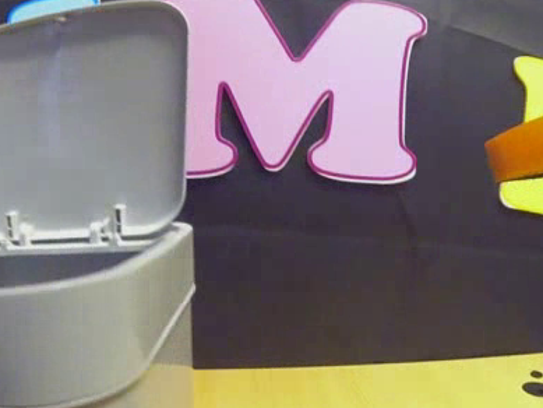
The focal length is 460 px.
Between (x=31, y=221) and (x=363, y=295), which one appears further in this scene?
(x=363, y=295)

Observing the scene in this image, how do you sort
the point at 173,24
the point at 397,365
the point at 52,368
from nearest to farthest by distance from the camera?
the point at 52,368 < the point at 173,24 < the point at 397,365

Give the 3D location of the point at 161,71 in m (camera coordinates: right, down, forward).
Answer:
(-0.077, -0.110, 0.300)

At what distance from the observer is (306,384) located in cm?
58.7

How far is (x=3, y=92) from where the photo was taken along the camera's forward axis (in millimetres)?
294

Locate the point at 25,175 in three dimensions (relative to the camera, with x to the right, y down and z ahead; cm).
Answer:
(-18.4, -3.7, 30.6)

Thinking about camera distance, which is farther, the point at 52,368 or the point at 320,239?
the point at 320,239

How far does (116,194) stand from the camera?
1.017 feet

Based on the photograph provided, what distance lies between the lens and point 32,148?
0.997 ft

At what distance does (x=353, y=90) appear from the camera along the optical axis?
0.587 m

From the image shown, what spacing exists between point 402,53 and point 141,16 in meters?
0.407

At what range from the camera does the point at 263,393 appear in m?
0.565

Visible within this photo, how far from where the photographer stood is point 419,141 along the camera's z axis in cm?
60.6

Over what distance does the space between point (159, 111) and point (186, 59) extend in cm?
4.6

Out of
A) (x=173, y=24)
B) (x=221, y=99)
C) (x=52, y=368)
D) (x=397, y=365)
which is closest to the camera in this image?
(x=52, y=368)

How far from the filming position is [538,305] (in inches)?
25.90

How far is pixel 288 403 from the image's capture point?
1.764 feet

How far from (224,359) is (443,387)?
336 millimetres

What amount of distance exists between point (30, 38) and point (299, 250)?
0.454 meters

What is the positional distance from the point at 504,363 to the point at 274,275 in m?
0.435

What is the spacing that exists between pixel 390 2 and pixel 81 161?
0.503 metres

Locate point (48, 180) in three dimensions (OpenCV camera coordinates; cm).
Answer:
(-16.5, -3.0, 30.8)
